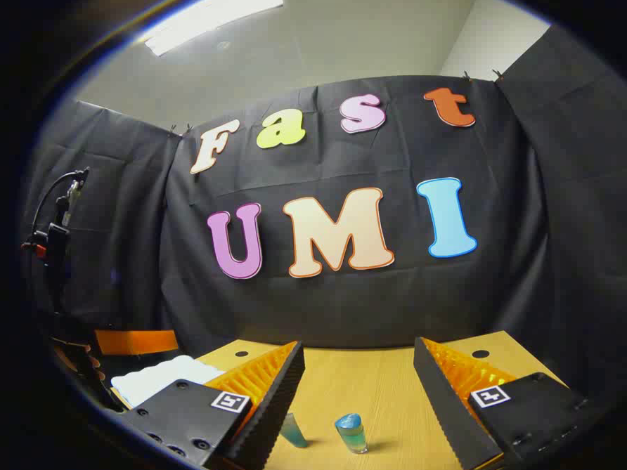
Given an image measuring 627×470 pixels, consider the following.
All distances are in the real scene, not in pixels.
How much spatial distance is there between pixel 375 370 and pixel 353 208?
24.47 inches

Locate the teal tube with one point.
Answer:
(293,430)

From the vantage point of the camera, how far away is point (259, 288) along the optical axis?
0.858 m

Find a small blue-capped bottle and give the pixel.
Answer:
(351, 433)

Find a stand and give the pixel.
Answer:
(55, 232)

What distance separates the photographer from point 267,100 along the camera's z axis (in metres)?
1.034

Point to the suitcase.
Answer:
[164,379]

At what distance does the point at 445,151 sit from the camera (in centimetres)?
70.9

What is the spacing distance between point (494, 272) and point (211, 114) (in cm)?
187.9

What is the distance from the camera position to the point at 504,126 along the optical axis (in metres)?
0.611

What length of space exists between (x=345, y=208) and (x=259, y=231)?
35.1cm

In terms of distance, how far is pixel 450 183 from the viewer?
678mm

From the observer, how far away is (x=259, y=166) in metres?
0.951

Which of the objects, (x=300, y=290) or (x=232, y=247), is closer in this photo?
(x=300, y=290)

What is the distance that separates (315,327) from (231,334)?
447 mm

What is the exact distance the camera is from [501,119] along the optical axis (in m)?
0.617

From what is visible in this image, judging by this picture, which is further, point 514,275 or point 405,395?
point 514,275

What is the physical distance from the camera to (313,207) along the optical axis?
83.4 cm

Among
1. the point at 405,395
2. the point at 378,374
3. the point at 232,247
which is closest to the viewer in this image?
the point at 405,395

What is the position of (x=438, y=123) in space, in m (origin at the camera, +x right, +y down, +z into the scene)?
(0.491, -0.549, 0.735)

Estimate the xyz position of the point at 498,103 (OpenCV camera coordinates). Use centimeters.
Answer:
(81.7, -75.5, 61.9)
